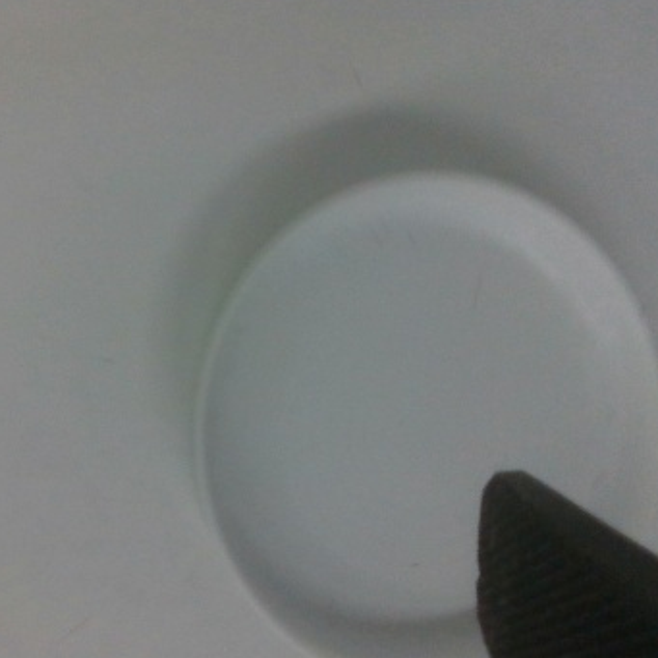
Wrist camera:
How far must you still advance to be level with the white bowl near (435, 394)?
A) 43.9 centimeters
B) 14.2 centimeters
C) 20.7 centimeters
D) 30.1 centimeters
C)
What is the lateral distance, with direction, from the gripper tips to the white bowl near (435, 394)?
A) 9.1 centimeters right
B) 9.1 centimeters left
A)
